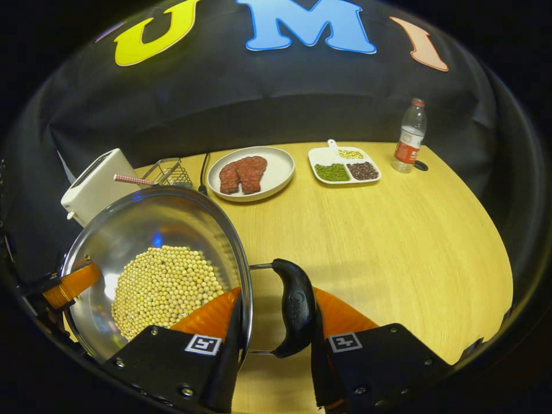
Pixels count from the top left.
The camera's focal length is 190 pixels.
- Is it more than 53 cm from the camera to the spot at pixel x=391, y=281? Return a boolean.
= false
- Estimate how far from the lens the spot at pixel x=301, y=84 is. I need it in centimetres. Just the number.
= 38.9
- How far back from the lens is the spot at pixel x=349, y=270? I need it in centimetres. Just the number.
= 25.3
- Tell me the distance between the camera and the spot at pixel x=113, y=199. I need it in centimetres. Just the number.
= 33.9
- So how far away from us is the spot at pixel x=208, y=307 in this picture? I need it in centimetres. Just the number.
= 9.9
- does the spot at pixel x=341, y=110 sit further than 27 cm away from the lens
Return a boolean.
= true
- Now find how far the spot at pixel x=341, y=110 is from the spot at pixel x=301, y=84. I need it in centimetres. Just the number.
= 13.9
